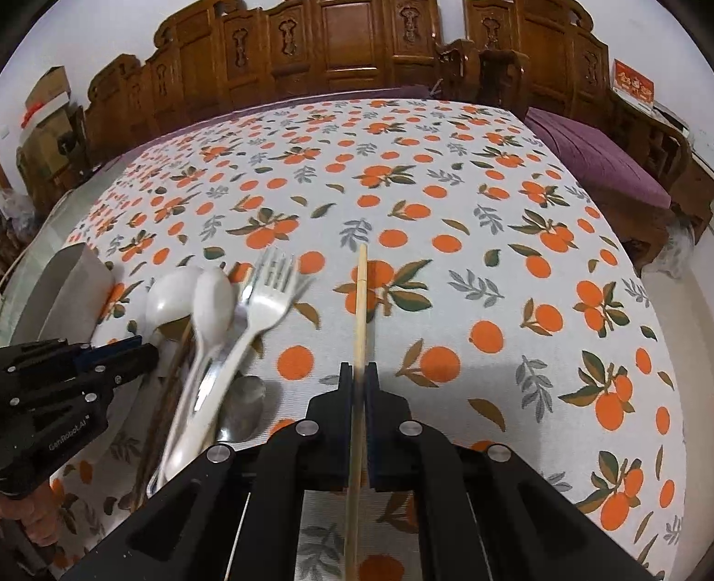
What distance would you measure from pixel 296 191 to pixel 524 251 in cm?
20.7

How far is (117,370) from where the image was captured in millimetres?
116

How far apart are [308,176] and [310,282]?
144mm

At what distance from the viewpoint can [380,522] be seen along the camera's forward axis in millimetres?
97

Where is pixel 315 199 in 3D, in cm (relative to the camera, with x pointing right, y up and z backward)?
(-3.7, 8.2, -24.5)

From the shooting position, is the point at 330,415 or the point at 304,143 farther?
the point at 304,143

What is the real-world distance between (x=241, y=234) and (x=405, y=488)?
0.223 meters

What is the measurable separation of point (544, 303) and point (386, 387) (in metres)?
0.118

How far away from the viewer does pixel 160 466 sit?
108mm

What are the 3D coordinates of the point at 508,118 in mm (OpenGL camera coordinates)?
(268, 309, -385)

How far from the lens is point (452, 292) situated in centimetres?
17.1

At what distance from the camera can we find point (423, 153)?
0.947ft

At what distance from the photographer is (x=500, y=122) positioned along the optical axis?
366mm

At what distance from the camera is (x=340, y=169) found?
0.907ft

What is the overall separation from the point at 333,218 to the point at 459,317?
12.7cm

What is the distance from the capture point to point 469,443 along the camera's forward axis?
116mm

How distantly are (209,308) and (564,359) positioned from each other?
0.216 m

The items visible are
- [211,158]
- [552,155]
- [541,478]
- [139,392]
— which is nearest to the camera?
[541,478]

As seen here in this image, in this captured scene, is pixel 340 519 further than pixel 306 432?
Yes

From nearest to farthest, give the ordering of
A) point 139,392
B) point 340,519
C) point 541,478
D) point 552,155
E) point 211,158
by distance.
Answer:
point 541,478, point 340,519, point 139,392, point 552,155, point 211,158

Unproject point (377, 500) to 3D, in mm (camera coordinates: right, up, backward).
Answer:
(9, -95, -104)

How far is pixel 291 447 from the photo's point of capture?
0.068 m

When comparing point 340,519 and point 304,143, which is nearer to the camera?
point 340,519
